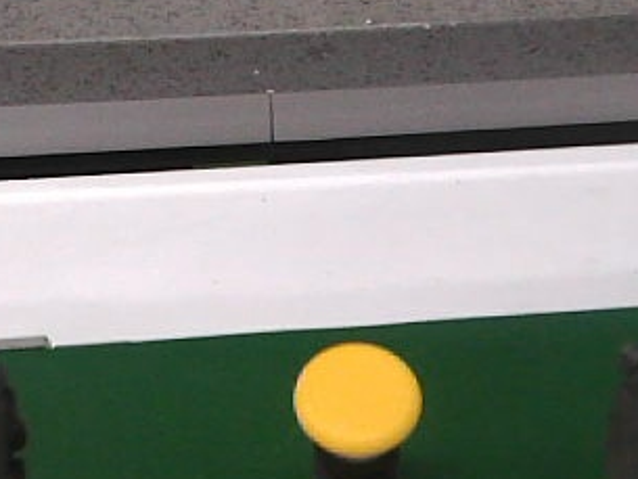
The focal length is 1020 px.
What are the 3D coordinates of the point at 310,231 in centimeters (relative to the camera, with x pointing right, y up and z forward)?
(-0.4, 0.4, 54.3)

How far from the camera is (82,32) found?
0.504 metres

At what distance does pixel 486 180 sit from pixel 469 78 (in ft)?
0.203

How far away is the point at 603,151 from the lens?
58.0 centimetres

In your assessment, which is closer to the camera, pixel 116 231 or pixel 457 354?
pixel 457 354

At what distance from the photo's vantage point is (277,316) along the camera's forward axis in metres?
0.506

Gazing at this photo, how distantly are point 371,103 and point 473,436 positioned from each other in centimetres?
23.0

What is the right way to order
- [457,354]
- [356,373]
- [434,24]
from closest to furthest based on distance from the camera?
[356,373] < [457,354] < [434,24]

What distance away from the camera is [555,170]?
571 millimetres

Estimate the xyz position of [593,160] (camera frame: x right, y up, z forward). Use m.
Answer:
(0.154, 0.045, 0.576)

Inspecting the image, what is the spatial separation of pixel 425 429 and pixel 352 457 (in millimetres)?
77

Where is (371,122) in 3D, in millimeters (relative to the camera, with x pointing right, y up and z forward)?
(29, 66, 572)

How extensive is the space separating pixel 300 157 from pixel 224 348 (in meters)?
0.199

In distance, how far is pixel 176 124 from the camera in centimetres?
56.2

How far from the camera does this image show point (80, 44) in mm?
501

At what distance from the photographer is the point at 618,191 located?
0.559 metres

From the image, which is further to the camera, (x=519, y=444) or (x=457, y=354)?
(x=457, y=354)

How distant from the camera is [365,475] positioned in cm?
33.0

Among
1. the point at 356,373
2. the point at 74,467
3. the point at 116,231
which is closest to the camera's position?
the point at 356,373

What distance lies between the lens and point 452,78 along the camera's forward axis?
0.535 meters

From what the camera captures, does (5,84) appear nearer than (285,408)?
No
